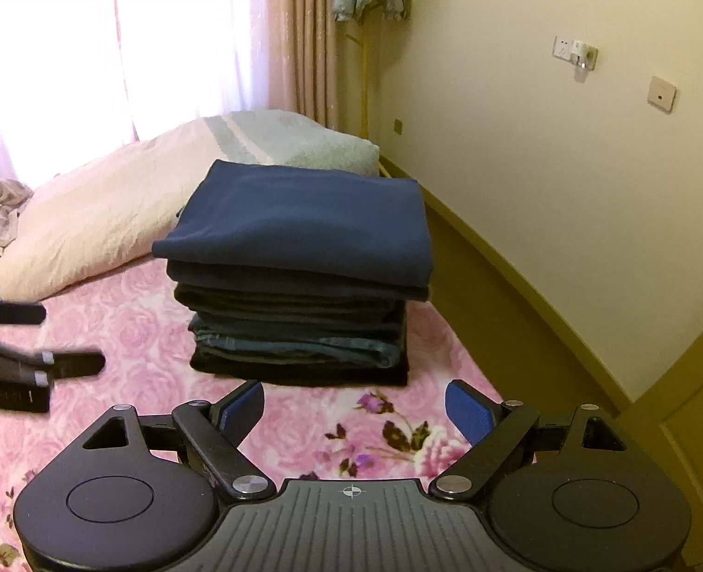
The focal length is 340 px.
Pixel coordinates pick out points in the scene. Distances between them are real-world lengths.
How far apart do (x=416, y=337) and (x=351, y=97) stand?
5.330ft

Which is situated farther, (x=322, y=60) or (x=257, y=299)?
(x=322, y=60)

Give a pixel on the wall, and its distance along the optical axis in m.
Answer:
(561, 165), 0.982 m

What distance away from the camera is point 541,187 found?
43.33 inches

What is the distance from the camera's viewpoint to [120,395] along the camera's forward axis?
0.477 metres

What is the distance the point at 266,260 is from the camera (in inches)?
14.67

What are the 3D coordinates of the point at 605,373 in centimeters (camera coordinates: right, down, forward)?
(100.4, 33.4, 103.6)

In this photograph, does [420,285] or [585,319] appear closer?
[420,285]

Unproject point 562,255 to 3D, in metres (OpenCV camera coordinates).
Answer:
(0.799, -0.122, 1.113)

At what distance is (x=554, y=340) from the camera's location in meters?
1.239

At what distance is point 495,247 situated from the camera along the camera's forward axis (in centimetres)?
144.6

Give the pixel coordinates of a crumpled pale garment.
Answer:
(1, 212)

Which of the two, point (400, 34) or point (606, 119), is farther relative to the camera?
point (400, 34)

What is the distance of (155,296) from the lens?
2.139ft

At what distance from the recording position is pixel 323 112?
1659 millimetres

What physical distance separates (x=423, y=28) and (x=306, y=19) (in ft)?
1.841

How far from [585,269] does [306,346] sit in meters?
1.097

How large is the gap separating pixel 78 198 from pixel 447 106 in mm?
1529

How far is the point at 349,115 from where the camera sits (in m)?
1.774
